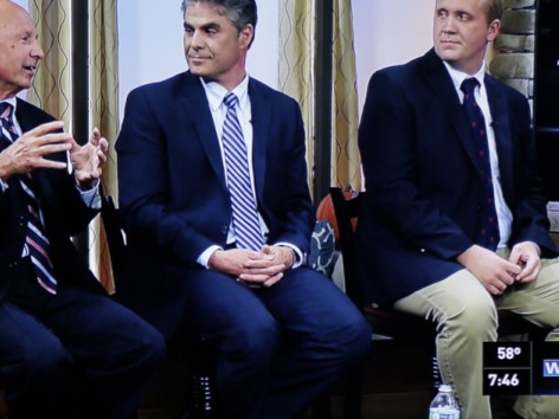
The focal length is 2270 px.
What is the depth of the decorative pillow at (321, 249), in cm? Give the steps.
Edge pixels: (328, 221), (320, 273)
Physical size ≈ 18.1 cm
Apparent size = √((328 - 320)² + (273 - 221)²) = 53 px
Distance = focal length × physical size / apparent size = 2270 × 18.1 / 53 = 775.2 cm
